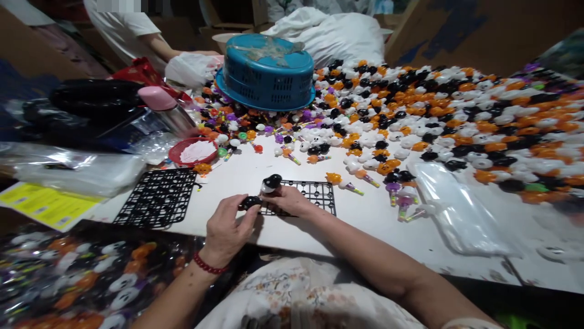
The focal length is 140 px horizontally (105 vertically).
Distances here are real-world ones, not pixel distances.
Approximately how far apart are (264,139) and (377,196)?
44.1 cm

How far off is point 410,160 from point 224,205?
23.27 inches

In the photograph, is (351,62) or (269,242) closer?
(269,242)

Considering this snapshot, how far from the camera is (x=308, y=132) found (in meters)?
0.532

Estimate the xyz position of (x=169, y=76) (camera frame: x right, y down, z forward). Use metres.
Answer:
(-0.475, -0.472, 0.578)

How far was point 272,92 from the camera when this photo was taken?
0.464 meters

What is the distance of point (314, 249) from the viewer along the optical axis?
32.0 centimetres

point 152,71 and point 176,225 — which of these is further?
point 152,71

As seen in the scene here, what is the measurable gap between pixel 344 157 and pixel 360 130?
7.15 inches

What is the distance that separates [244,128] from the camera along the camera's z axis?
1.682 ft

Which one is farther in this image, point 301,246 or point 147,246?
point 147,246

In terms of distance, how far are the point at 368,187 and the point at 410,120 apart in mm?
481

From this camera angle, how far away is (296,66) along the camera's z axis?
44.0 centimetres

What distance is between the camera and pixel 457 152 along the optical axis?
49.6cm

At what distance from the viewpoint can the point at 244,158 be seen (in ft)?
1.595

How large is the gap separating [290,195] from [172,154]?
0.414m

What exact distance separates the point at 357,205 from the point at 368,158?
20.9 cm

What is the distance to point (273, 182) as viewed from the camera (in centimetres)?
30.8

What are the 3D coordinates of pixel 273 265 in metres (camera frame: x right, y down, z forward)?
(-0.032, 0.297, 0.322)

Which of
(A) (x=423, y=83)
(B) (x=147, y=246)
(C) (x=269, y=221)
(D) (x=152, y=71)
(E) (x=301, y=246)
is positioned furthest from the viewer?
(A) (x=423, y=83)

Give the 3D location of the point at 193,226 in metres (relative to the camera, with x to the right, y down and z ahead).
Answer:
(-0.224, 0.195, 0.345)

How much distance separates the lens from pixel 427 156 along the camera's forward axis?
485 mm

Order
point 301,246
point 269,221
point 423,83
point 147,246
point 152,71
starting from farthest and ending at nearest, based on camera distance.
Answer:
point 423,83 → point 152,71 → point 147,246 → point 269,221 → point 301,246
